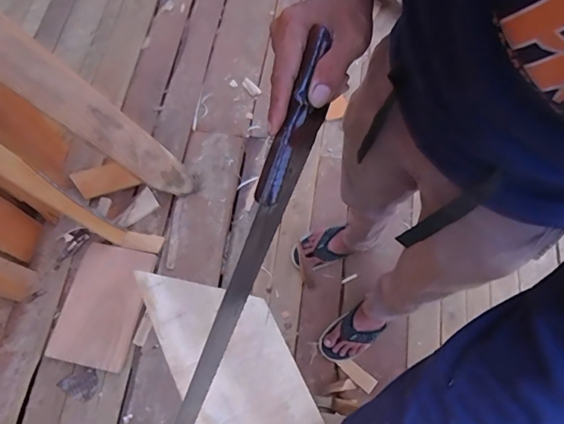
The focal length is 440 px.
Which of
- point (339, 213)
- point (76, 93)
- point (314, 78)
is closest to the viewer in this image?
point (314, 78)

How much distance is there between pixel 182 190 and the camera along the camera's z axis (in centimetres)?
134.5

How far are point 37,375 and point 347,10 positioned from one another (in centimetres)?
124.3

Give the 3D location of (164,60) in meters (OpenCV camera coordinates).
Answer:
(-0.406, -0.522, 1.520)

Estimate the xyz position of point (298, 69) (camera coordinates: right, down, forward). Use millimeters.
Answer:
(12, -107, 330)

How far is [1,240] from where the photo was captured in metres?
1.143

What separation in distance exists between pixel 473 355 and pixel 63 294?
3.893ft

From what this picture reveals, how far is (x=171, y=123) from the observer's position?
4.731 feet

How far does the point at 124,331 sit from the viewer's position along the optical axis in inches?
46.03

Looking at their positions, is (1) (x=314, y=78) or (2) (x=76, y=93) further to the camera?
(2) (x=76, y=93)

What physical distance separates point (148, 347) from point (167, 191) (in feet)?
1.446

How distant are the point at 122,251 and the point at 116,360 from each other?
0.974 feet

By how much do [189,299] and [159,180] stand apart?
826mm

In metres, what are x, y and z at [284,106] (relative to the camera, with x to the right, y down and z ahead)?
(0.002, -0.080, 0.334)

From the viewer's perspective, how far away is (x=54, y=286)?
1.242m

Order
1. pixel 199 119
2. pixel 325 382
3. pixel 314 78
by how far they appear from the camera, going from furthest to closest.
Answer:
pixel 199 119, pixel 325 382, pixel 314 78

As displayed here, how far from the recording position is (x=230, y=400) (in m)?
0.455

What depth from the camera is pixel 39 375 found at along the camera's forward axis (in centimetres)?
117.7

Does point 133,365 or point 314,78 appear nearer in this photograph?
point 314,78

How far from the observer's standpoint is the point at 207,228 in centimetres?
132.2

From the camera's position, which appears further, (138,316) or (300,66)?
(138,316)

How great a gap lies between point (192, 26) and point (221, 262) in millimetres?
875

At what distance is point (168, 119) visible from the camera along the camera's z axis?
1448mm
